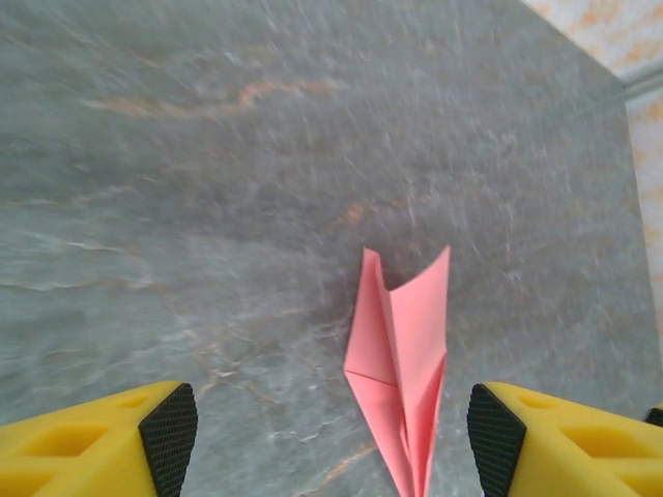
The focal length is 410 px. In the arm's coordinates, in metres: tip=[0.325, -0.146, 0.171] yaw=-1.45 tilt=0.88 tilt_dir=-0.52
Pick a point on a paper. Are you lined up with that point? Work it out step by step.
Paper: pixel (397, 347)
Where the gripper would land if it went straight down: (164, 366)
Error right in the image ≈ 0.143 m
Error up in the image ≈ 0.008 m
Image right, in the arm's axes = (cos(yaw), sin(yaw)) = (cos(-1.45), sin(-1.45)) = (0.121, -0.993)
Image up, in the arm's axes = (-sin(yaw), cos(yaw)) = (0.993, 0.121)
Move = error right × image right + error up × image up = 0.143 × (0.121, -0.993) + 0.008 × (0.993, 0.121) = (0.025, -0.141) m
Goal = tip + move = (0.325, -0.146) + (0.025, -0.141) = (0.350, -0.287) m
Length of the move = √(0.025² + (-0.141)²) = 0.143 m
Lined up (within 0.02 m)? 0.143 ≥ 0.02, so no
